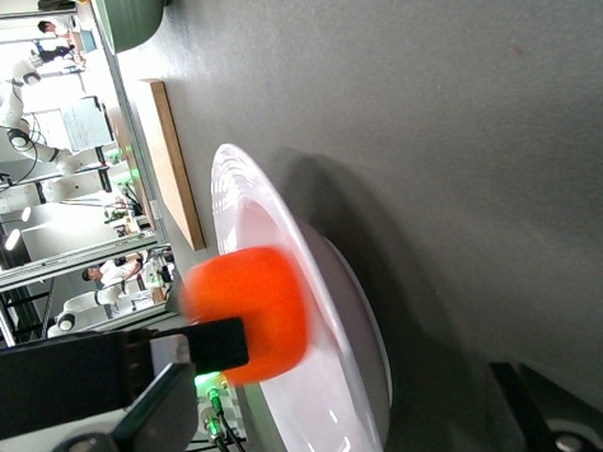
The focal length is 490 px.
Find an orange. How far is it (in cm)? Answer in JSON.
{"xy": [253, 313], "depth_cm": 22.7}
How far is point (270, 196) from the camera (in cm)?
18.6
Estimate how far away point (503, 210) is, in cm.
13.1
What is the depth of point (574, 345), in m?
0.121
